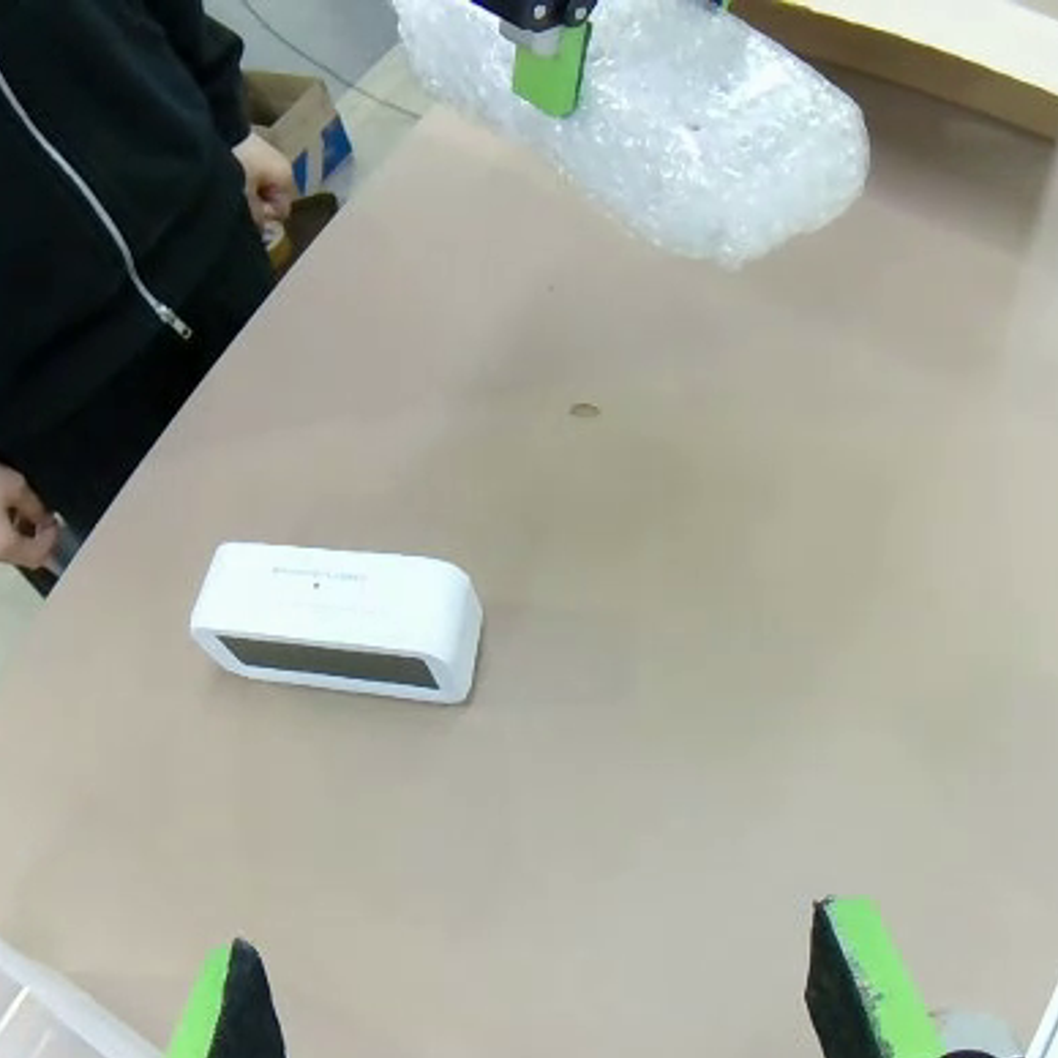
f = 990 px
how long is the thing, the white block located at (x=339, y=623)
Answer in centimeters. 14.0
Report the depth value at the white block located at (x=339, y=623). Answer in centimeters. 45.0
